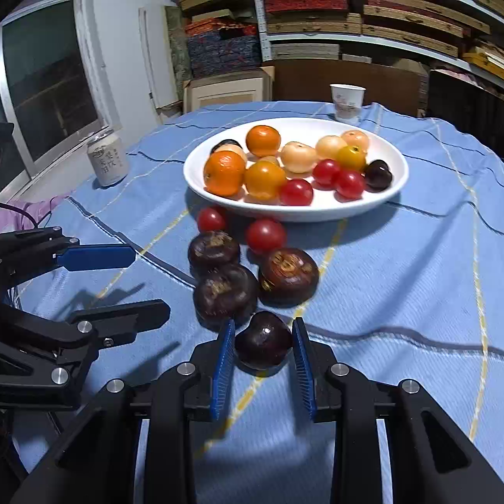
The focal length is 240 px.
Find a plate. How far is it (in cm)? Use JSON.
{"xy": [304, 130], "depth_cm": 32.5}
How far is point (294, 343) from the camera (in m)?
0.11
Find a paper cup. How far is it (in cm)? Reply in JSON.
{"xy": [347, 97], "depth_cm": 37.6}
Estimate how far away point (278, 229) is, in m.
0.18
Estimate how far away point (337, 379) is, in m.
0.07
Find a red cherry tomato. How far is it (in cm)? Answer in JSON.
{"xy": [297, 191], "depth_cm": 19.0}
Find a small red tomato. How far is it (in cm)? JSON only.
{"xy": [265, 235], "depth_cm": 17.4}
